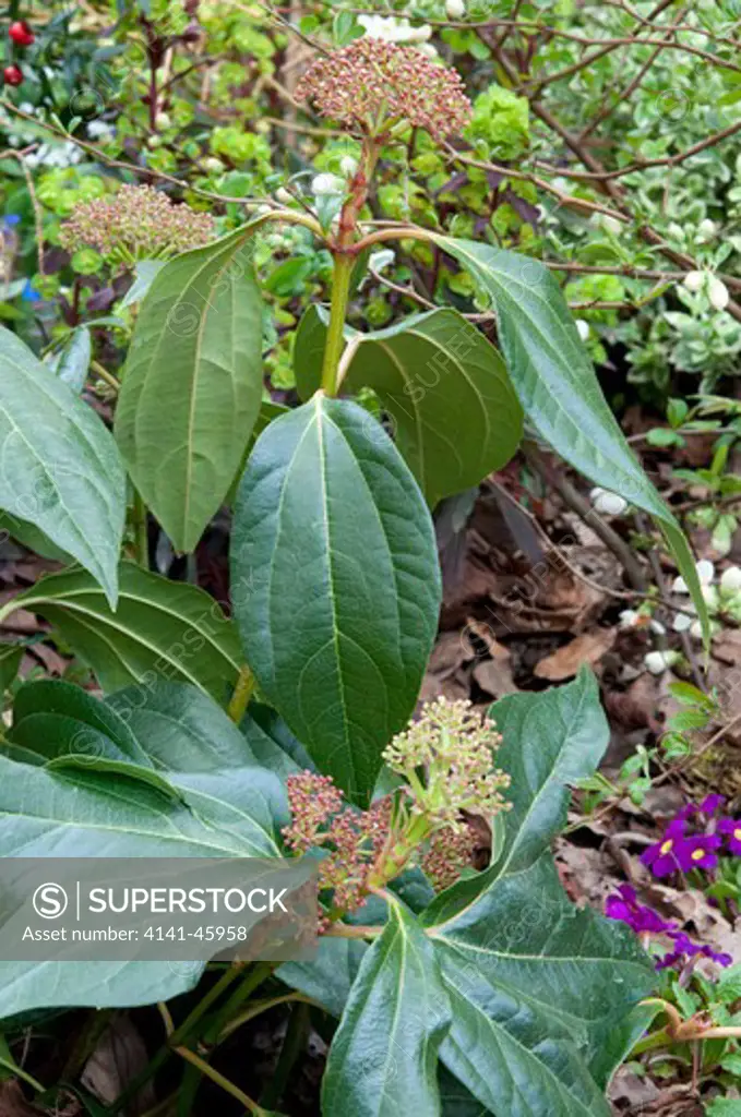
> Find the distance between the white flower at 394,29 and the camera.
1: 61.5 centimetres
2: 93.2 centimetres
2: 93.2 centimetres
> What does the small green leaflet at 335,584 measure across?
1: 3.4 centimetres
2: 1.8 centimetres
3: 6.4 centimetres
3: 6.4 centimetres
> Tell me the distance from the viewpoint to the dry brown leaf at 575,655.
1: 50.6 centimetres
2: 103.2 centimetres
2: 103.2 centimetres
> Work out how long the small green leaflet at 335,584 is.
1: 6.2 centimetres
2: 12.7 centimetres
2: 12.7 centimetres
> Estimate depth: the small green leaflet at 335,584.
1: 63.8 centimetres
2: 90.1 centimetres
1: 63.8 centimetres
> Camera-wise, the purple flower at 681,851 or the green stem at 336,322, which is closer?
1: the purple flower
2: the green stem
2: the green stem
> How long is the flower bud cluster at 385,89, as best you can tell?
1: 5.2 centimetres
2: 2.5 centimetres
1: 5.2 centimetres
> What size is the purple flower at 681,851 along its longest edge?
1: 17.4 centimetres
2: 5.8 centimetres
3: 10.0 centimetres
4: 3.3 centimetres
4: 3.3 centimetres
